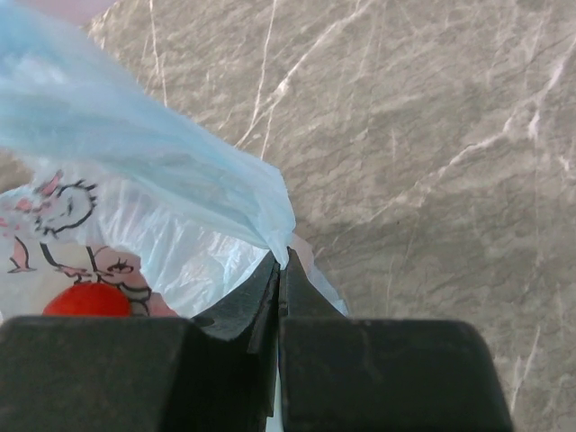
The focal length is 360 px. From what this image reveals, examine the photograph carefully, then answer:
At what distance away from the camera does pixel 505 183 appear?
24.0 centimetres

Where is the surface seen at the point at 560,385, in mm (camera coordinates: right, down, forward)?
(152, 98, 200)

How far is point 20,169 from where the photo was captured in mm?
533

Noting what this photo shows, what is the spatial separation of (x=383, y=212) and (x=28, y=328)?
255 mm

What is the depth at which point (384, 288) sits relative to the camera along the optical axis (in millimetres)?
257

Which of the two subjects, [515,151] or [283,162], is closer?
[515,151]

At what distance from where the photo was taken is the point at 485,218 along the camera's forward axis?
24.0 centimetres

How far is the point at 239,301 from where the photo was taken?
0.090 m

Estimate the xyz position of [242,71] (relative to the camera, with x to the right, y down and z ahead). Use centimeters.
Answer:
(-5.6, -15.4, 37.9)

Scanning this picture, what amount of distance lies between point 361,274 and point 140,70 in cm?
39.8

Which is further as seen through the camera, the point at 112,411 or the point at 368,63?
the point at 368,63

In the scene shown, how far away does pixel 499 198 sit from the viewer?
239mm

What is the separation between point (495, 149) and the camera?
24.8 centimetres

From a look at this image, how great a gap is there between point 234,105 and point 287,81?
0.207 feet

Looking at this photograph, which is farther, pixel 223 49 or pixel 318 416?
pixel 223 49

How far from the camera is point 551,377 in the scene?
0.666ft

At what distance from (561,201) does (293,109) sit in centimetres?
22.4
